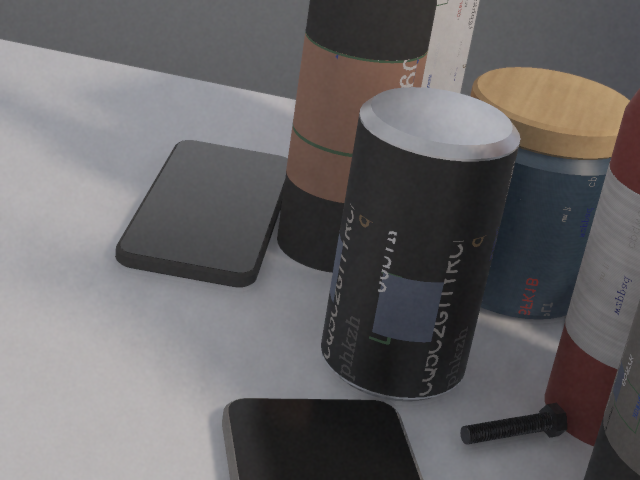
Straight-line distance, the phone at x=207, y=215 to the bolt at x=518, y=426?
a. 21 centimetres
b. 11 centimetres
Answer:
a
Could you estimate how far the bolt at x=518, y=426 is from the camera?
a. 18 centimetres
b. 30 centimetres
c. 11 centimetres
d. 49 centimetres
Answer:
d
Less than 80 centimetres between the lens and pixel x=430, y=369?
a. Yes
b. No
Answer:
a
At what distance from the camera does the can at x=416, y=240 appear?
a. 27 centimetres
b. 15 centimetres
c. 47 centimetres
d. 83 centimetres
Answer:
c
Taking depth into account, what's the distance between pixel x=544, y=46 and the can at x=416, y=240?
a. 118 centimetres
b. 192 centimetres
c. 311 centimetres
d. 505 centimetres
Answer:
c
Is pixel x=544, y=46 nearer the camera than the phone at x=207, y=215, or is it the reverse?
a. pixel x=544, y=46
b. the phone at x=207, y=215
Answer:
b
